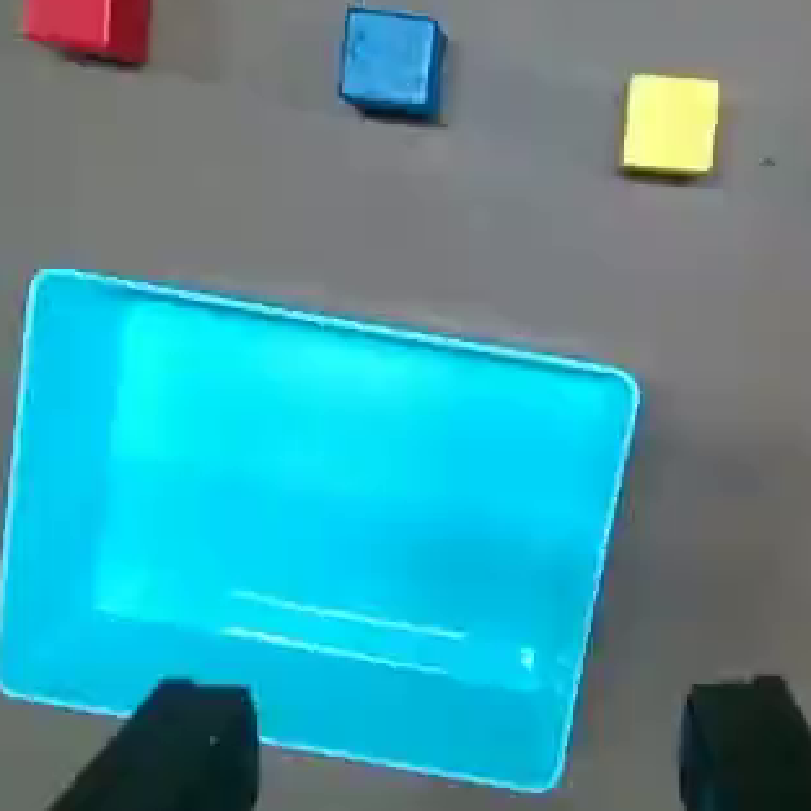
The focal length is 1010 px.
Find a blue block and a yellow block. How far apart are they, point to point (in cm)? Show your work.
Blue block: pixel (389, 47), depth ≈ 54.2 cm
Yellow block: pixel (667, 107), depth ≈ 54.4 cm
Gap in the image plane ≈ 15.4 cm
Depth gap = 54.4 − 54.2 = 0.2 cm
Distance = √(gap in the image plane² + depth gap²) = √(15.4² + 0.2²) = 15.4 cm
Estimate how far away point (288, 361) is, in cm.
61.7
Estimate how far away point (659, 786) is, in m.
0.657
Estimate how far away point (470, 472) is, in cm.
62.5
